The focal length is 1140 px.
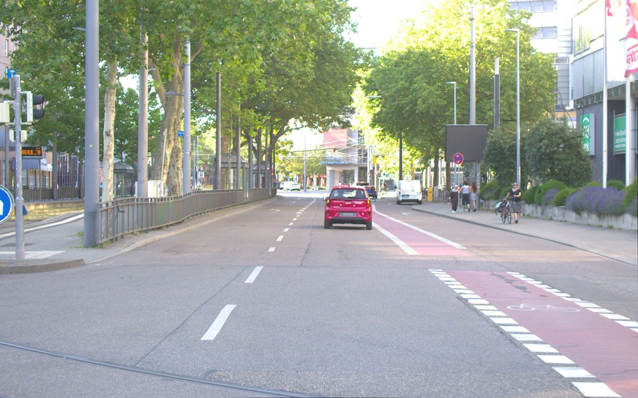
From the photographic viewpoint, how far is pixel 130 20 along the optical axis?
27.7 m

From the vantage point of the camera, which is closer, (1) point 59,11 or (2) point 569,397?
(2) point 569,397

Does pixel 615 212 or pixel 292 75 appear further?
pixel 292 75

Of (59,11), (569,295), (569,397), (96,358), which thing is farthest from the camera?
(59,11)

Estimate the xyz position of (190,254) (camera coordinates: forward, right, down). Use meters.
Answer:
(23.32, -2.59, 1.21)

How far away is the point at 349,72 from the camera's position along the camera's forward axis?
7609 cm

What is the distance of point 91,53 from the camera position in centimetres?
2915

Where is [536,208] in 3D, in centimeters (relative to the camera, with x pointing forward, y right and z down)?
(5257, 1015, 62)

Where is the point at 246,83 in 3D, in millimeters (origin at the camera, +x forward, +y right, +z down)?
(66202, -4081, -6442)

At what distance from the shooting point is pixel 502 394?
828cm

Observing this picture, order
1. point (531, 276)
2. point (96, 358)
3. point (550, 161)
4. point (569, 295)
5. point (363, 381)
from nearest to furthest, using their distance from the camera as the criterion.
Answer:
point (363, 381)
point (96, 358)
point (569, 295)
point (531, 276)
point (550, 161)

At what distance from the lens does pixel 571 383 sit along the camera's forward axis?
28.9 ft

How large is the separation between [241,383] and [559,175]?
42891mm

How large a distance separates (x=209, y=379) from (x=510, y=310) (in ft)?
19.3

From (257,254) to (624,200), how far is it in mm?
16768

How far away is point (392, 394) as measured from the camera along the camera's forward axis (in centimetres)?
828

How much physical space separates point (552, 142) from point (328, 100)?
32.0 meters

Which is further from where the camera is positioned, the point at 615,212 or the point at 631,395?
the point at 615,212

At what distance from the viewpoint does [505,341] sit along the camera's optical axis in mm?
11012

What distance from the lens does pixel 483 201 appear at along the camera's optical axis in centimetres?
6387

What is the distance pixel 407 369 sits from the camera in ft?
30.3

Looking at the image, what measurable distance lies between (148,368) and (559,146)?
4171 centimetres

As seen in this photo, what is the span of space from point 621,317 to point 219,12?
15.8 meters
